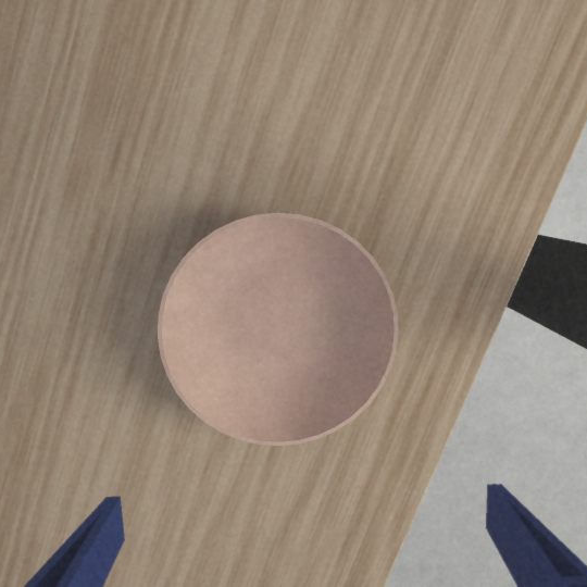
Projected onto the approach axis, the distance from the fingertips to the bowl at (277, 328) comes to 30.3 cm.
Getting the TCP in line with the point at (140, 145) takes 11.1 cm to the left and 9.5 cm up.
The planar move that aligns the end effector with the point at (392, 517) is 8.0 cm to the right and 20.5 cm down.
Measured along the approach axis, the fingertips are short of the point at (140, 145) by 30.2 cm.
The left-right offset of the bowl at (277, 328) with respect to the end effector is 1.5 cm to the left.
